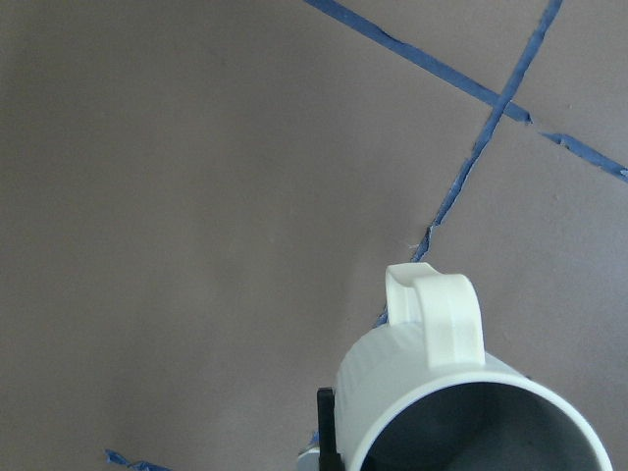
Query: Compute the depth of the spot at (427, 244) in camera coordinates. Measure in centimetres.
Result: 36.8 cm
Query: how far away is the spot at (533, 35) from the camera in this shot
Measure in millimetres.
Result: 336 mm
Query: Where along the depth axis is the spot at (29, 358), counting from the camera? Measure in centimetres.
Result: 35.7 cm
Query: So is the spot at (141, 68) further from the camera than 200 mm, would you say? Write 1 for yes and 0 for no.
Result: 1
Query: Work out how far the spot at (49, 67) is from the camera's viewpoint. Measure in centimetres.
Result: 31.1 cm
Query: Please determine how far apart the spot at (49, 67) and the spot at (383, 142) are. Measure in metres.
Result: 0.240 m
